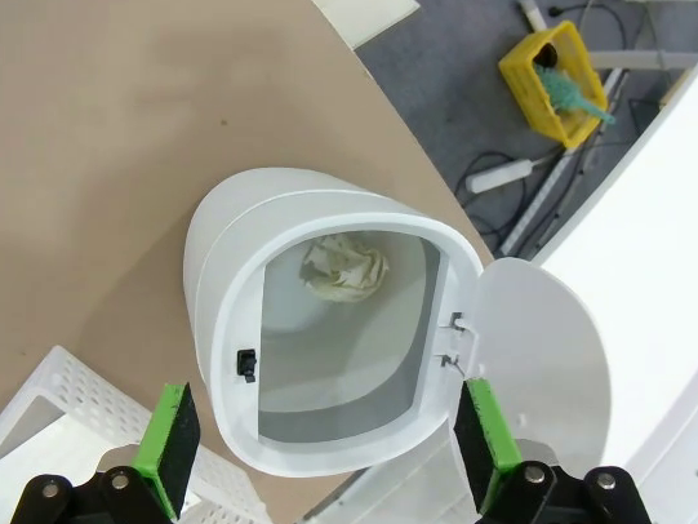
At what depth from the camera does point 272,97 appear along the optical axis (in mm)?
283

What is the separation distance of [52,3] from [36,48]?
0.095ft

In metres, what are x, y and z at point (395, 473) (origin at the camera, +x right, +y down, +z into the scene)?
(0.166, 0.736, 1.521)

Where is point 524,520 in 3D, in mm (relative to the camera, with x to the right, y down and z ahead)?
(34, 50, 77)

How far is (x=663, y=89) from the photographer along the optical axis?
5.716 ft

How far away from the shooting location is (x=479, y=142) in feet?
4.62

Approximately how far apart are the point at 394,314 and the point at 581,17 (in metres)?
1.73

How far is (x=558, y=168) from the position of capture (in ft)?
5.09

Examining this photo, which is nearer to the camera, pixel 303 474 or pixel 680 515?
pixel 303 474

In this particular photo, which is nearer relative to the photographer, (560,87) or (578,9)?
(560,87)

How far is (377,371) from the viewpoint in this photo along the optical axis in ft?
0.95

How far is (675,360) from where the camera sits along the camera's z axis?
2.219 feet

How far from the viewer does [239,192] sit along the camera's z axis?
240 mm

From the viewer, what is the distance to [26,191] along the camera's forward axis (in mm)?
237

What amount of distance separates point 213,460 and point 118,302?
14.2 centimetres

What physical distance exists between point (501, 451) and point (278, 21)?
0.884 feet

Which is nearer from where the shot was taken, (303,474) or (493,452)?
(493,452)

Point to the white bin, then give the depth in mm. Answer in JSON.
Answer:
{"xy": [226, 297], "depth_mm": 168}
